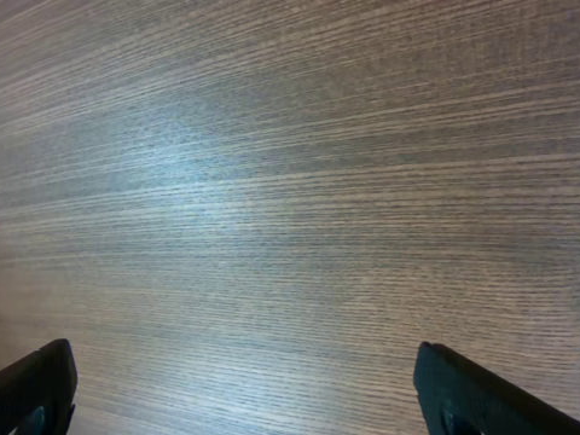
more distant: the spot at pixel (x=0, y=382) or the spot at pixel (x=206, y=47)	The spot at pixel (x=206, y=47)
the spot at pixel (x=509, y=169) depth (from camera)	6.7 in
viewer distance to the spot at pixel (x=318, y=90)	7.5 in
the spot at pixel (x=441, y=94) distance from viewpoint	6.8 in
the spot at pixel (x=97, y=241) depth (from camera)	10.4 in
